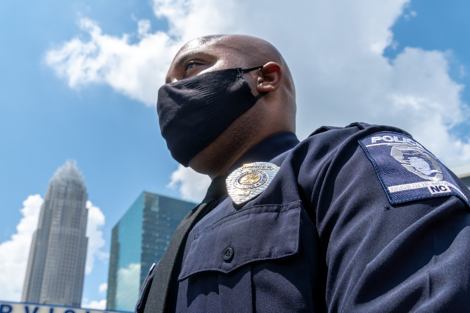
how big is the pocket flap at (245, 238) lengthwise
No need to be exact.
5 inches.

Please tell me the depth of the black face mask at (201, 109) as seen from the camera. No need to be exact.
26 inches.

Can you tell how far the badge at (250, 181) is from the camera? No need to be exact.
20 inches.

